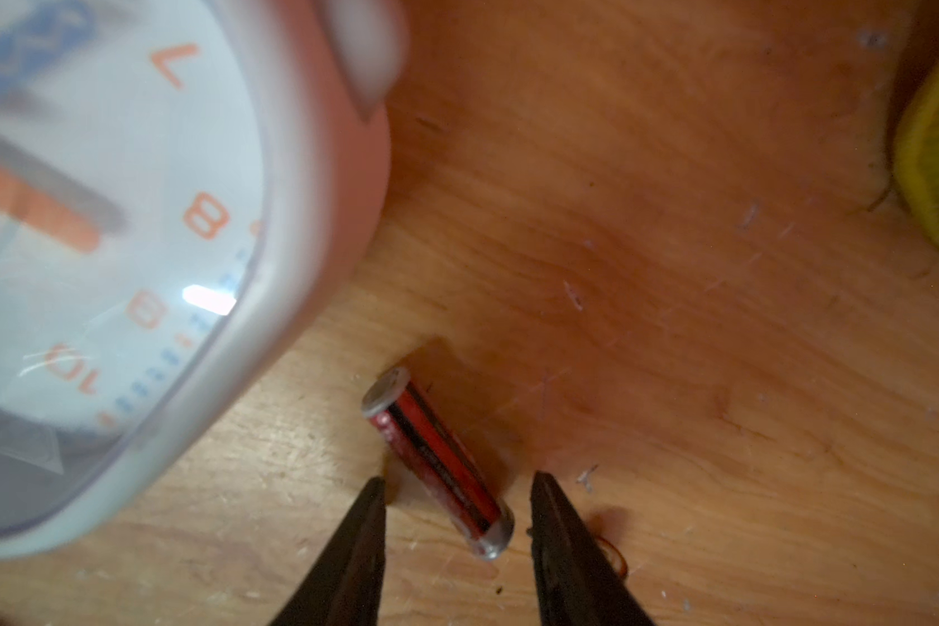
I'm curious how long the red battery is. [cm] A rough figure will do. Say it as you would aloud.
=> Five centimetres.
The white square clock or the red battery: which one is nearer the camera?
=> The white square clock.
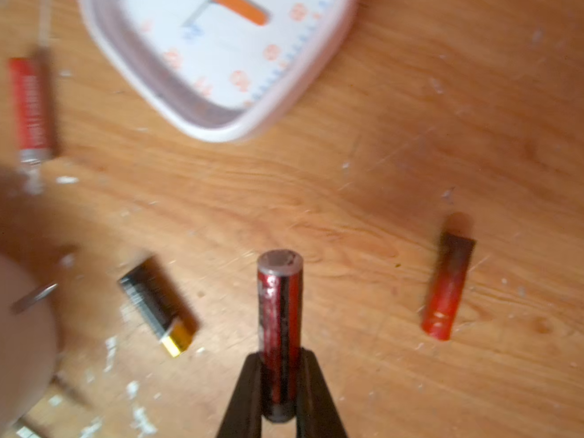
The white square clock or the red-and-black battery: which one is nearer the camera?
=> The red-and-black battery.
